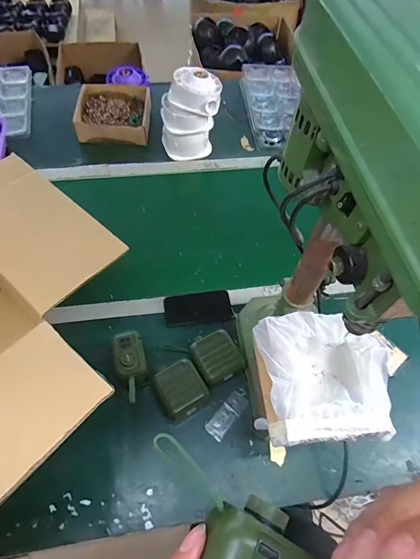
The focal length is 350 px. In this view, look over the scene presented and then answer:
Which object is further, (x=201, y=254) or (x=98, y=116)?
(x=98, y=116)

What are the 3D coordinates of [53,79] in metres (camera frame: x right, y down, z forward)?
(-0.787, -1.005, 1.771)

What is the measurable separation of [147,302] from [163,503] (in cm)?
38.2

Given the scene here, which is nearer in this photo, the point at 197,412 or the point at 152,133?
the point at 197,412

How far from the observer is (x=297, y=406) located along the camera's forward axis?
485mm

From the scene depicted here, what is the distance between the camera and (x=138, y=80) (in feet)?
3.810

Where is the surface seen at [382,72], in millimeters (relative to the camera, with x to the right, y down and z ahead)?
(133, -160, 271)

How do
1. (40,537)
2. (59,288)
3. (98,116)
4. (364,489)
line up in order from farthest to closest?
(98,116), (364,489), (40,537), (59,288)

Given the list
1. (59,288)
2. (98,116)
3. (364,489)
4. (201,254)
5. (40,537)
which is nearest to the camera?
(59,288)

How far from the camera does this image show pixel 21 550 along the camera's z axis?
0.554m

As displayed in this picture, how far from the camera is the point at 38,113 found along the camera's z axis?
3.693 ft

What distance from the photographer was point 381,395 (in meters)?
0.509

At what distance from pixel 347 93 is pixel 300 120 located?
141mm

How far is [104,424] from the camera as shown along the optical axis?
25.37 inches

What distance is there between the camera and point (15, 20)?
214.6 centimetres

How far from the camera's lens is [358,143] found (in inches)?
11.21

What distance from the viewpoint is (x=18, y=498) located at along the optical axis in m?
0.577

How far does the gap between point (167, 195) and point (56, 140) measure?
0.421 m

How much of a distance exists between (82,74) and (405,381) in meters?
2.023

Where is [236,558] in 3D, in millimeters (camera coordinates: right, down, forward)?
(13, 142, 179)

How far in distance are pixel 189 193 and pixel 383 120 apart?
705 millimetres

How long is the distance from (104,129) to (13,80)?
0.445 metres
